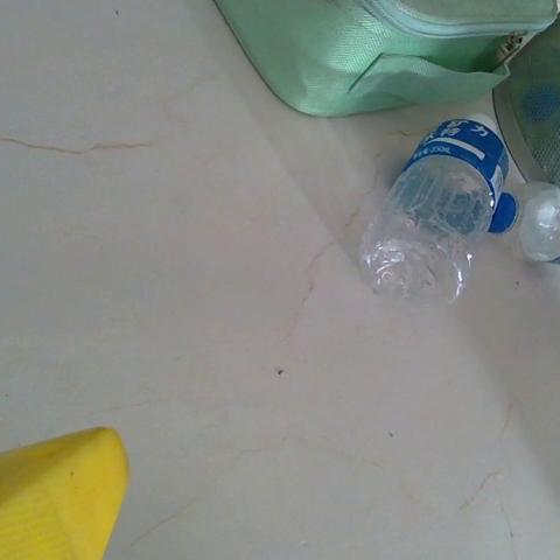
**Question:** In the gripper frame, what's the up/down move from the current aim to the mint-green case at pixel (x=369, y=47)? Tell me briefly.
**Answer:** Should be 7.8 cm up.

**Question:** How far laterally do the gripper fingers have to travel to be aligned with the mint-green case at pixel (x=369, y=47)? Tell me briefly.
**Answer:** Approximately 0.9 cm right.

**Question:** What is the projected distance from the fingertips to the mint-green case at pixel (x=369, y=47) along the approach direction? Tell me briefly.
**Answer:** 20.6 cm along the approach axis.

